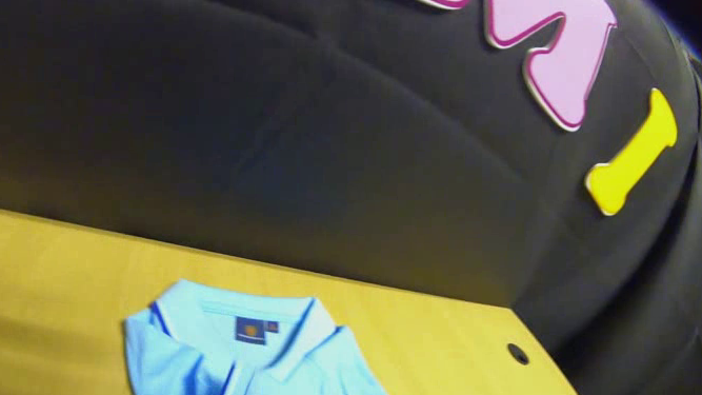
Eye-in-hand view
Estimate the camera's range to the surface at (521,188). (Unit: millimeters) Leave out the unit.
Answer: 336
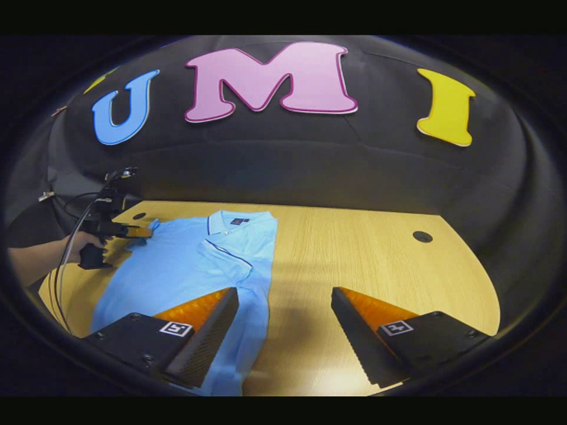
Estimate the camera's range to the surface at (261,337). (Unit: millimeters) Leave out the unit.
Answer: 208
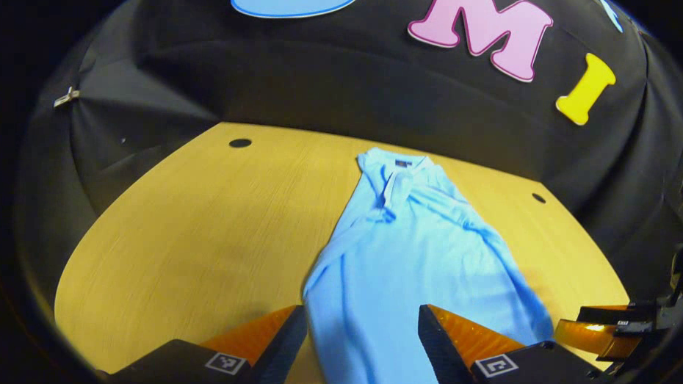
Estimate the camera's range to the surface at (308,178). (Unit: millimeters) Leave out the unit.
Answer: 398
